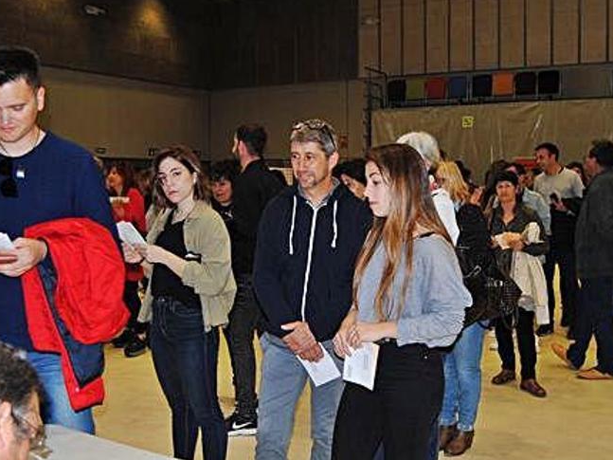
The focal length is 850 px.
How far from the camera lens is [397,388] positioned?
9.15ft

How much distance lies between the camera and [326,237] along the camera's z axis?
3.31m

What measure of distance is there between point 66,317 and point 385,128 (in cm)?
1635

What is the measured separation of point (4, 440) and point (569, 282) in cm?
808

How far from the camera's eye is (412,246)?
2.87m

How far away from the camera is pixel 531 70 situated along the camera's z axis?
17.2 metres

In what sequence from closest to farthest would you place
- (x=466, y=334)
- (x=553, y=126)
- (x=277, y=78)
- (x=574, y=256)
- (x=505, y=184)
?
(x=466, y=334) < (x=505, y=184) < (x=574, y=256) < (x=553, y=126) < (x=277, y=78)

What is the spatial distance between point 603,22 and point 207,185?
1458 cm

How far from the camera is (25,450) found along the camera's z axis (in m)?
1.23

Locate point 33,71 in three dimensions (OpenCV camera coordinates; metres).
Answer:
(-0.75, -0.43, 2.30)

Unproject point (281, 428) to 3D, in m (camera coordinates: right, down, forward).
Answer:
(-0.10, 0.76, 3.27)

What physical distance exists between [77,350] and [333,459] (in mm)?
1007

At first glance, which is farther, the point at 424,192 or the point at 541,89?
the point at 541,89

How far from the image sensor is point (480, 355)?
481cm

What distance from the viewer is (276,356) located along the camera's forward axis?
3.33 meters

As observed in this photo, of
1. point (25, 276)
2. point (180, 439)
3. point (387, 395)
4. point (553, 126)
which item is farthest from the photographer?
point (553, 126)

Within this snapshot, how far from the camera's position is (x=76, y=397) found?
2.35 m

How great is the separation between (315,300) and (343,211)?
368 mm

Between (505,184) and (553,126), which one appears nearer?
(505,184)

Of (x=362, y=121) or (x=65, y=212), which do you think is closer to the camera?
(x=65, y=212)

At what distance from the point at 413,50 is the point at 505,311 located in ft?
46.5

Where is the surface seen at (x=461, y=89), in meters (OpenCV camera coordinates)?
(3.26, -2.95, 17.93)

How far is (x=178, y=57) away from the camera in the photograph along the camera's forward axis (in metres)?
20.1
